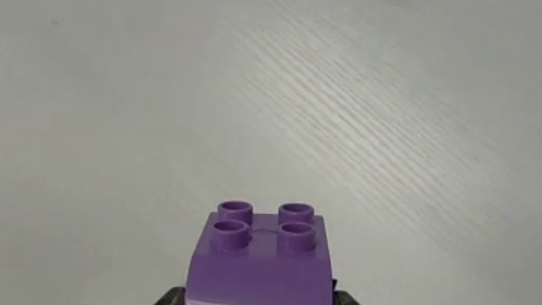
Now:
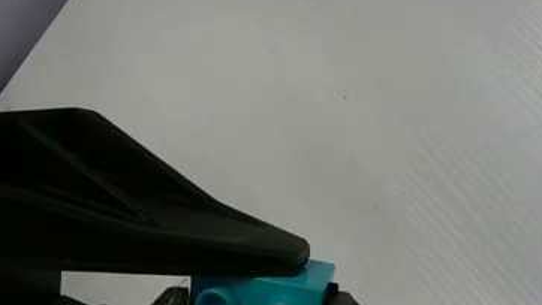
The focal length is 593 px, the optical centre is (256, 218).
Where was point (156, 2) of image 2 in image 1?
out of view
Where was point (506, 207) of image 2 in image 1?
[215, 107]
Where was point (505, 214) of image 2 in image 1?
[214, 113]
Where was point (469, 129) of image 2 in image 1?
[176, 40]
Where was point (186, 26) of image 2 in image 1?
out of view
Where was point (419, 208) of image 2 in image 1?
[136, 119]
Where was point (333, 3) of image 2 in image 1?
out of view
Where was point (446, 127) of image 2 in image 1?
[156, 41]
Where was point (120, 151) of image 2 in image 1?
moved
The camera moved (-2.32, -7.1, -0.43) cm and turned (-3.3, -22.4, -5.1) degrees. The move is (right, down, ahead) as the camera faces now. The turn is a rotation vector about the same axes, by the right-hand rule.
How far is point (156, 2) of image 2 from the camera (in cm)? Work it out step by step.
In image 1: out of view, so can't triangulate
Depth ≈ 51.0 cm
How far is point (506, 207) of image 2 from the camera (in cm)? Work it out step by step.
In image 1: (215, 107)
Lens distortion: small
Without the rotation = (215, 107) rotated by (3.3, 22.4, 5.1) degrees = (467, 71)
Parallax in y = 71 - 207 = -136 px
Pixels from centre = 71 - 218 = -147 px
Depth = (focal length · move down - pixels from centre · move ahead) / parallax = (593 · (-7.1) - (-147) · (-0.43)) / (-136) = (-4210.3 - 63.21) / (-136) = -4273.51 / (-136) = 31.4 cm
